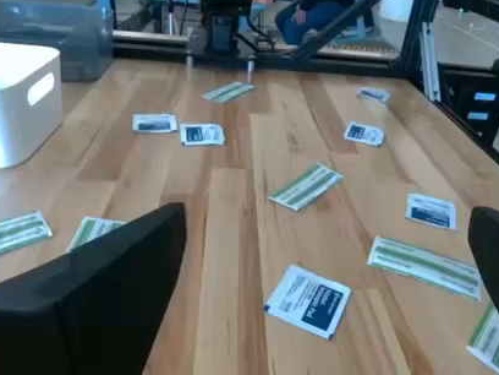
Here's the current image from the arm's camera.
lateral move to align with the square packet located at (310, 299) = 0.003 meters left
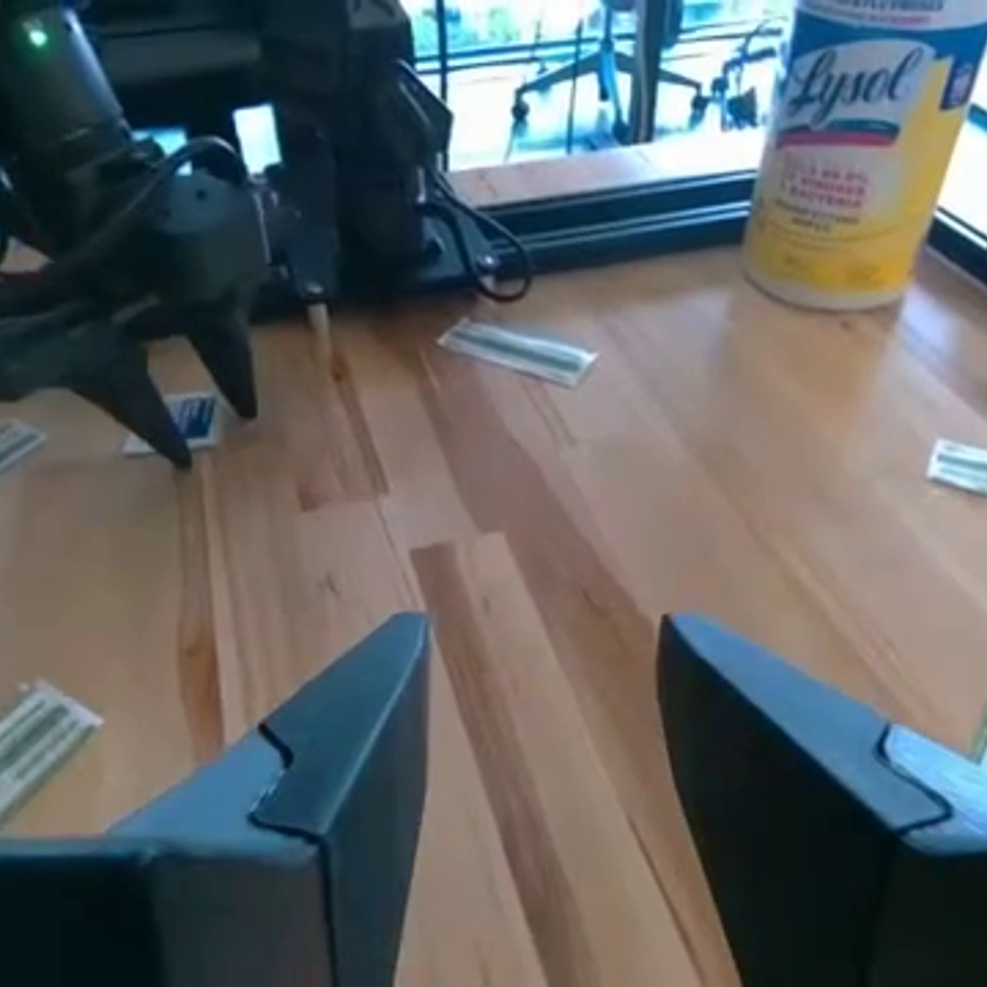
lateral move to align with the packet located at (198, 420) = 0.159 meters left
